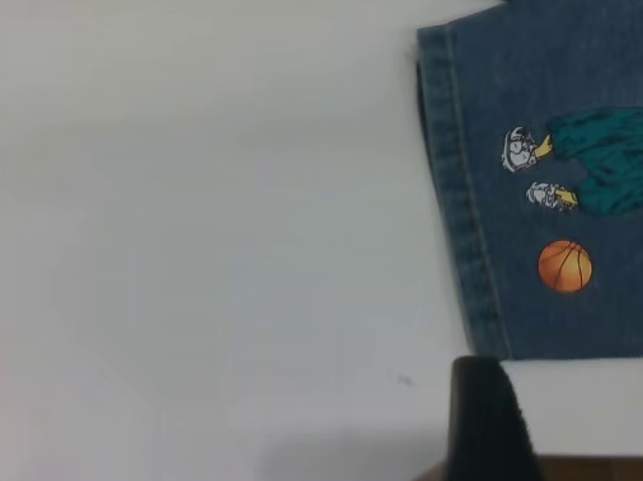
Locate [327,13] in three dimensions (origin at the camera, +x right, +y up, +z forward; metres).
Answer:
(0.004, 0.140, 0.480)

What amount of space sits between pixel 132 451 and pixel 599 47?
0.33 m

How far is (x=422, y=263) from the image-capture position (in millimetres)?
413

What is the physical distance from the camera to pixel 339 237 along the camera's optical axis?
427mm

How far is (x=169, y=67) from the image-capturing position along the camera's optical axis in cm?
48.8

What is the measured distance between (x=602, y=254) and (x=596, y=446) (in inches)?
3.73

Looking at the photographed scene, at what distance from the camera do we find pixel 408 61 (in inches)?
17.99

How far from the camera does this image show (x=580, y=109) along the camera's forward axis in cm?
41.9

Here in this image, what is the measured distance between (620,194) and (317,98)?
0.18 metres

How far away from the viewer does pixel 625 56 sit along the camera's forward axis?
1.389 feet

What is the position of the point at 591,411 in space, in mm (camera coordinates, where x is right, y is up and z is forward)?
(130, -83, 374)

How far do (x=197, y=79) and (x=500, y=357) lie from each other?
9.70 inches

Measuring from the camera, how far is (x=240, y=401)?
40.8 cm

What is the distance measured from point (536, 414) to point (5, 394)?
11.10 inches

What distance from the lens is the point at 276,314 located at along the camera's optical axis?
42.0cm

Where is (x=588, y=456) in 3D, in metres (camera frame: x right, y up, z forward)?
(0.128, -0.104, 0.373)

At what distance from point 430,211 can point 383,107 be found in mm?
71

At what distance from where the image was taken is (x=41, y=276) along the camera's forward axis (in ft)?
1.49
